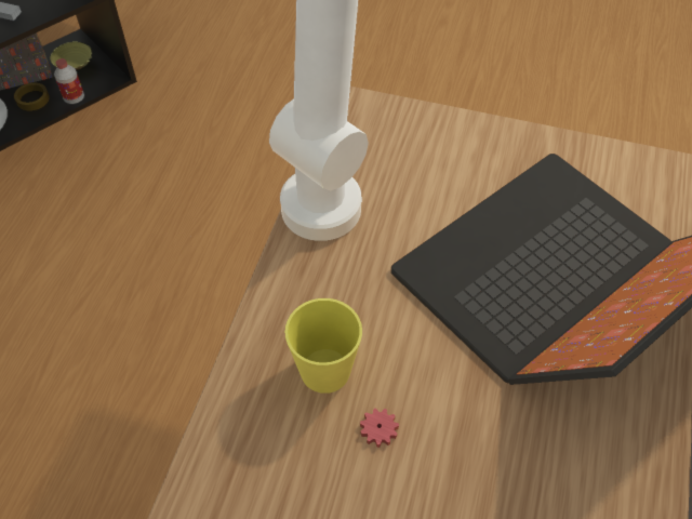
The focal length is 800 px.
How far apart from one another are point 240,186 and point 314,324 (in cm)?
131.4

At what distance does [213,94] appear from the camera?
8.004 ft

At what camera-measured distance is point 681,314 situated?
82.9 cm

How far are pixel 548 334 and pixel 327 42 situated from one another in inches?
17.88

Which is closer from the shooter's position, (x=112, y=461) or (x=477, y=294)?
(x=477, y=294)

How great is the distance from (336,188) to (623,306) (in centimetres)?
39.2

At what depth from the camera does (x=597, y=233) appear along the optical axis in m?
1.106

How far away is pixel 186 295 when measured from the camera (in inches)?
79.46

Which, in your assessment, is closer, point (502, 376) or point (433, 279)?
point (502, 376)

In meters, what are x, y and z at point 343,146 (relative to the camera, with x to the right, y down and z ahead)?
(-0.003, -0.139, 0.987)

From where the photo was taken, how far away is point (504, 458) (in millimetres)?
930

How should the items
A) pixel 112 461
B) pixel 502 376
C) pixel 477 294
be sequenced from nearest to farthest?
1. pixel 502 376
2. pixel 477 294
3. pixel 112 461

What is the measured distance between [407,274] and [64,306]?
4.013 feet

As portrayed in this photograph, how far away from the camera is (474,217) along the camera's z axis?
1.121 metres

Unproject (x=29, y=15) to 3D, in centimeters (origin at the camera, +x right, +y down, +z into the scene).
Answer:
(-84.8, -65.4, 215.0)

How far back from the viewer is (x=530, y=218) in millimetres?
1120

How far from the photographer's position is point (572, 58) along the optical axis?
2535 millimetres
